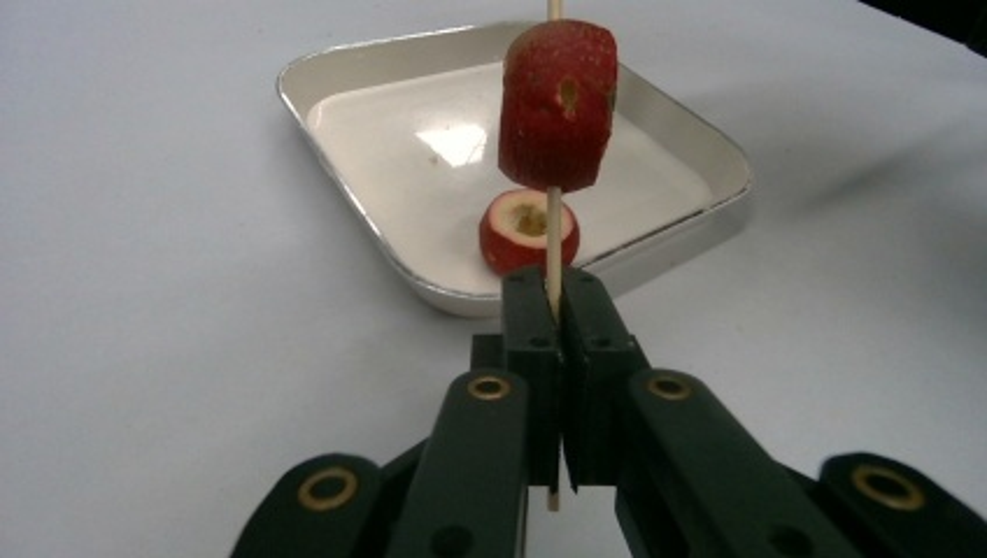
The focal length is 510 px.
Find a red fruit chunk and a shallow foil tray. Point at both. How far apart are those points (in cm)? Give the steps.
Red fruit chunk: pixel (559, 63), depth ≈ 7.1 cm
Shallow foil tray: pixel (392, 101), depth ≈ 22.4 cm
Difference across the image ≈ 7.3 cm
Depth difference = 22.4 - 7.1 = 15.3 cm
Distance = sqrt(difference across the image^2 + depth difference^2) = sqrt(7.3^2 + 15.3^2) = 17.0 cm
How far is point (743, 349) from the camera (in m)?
0.159
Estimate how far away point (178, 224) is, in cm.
16.5
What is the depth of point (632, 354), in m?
0.068
